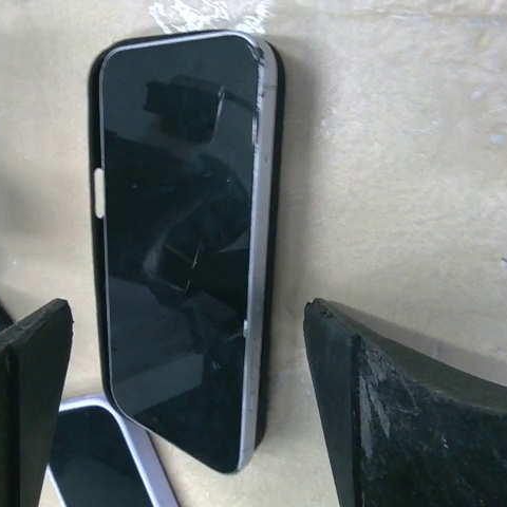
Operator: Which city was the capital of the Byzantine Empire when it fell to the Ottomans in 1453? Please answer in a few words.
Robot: Constantinople, now Istanbul
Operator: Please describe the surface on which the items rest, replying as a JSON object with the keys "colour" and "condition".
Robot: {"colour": "tan", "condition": "scuffed"}
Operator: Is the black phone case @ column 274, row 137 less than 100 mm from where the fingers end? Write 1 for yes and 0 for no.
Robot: 1
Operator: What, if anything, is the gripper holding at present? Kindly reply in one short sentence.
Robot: The gripper is not holding anything, as its jaws are open.
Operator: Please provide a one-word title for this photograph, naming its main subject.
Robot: Smartphone
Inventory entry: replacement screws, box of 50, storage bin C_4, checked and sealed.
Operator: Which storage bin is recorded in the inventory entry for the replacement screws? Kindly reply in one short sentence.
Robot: The replacement screws are recorded in storage bin C_4.
